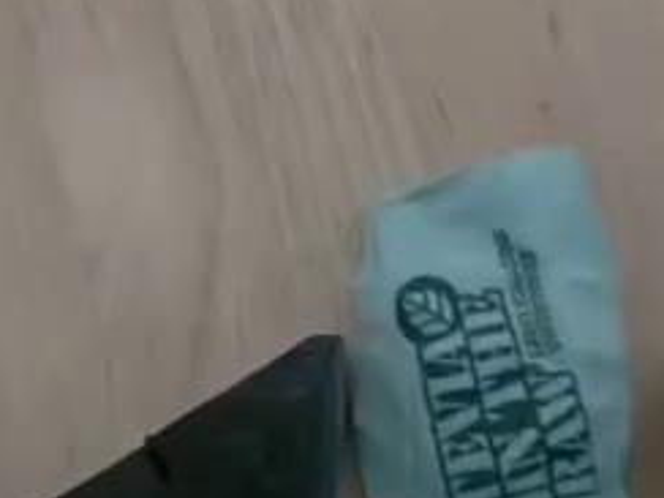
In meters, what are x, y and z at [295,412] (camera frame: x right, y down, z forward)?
(-0.003, 0.015, 0.085)

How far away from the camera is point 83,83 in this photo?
0.119m

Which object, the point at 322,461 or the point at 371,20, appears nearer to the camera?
the point at 322,461

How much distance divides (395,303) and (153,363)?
3.1 cm

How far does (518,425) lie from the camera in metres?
0.100

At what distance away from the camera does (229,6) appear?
0.397ft

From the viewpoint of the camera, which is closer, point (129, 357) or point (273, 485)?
point (273, 485)

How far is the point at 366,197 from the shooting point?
0.377 ft

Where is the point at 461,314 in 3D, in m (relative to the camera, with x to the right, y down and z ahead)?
(0.016, 0.008, 0.104)

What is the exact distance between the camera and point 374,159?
0.116 metres

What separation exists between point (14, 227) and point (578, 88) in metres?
0.076

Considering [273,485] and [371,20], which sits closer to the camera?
[273,485]

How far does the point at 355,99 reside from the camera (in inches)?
4.63

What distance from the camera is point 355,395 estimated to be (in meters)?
0.106

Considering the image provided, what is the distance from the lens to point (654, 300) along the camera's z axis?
110 millimetres

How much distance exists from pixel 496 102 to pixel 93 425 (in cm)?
6.6

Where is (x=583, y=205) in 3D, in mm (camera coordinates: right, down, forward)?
(32, -5, 107)

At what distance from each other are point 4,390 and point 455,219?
0.059 meters

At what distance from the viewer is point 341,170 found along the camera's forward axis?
0.116m

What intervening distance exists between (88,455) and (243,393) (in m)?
0.031
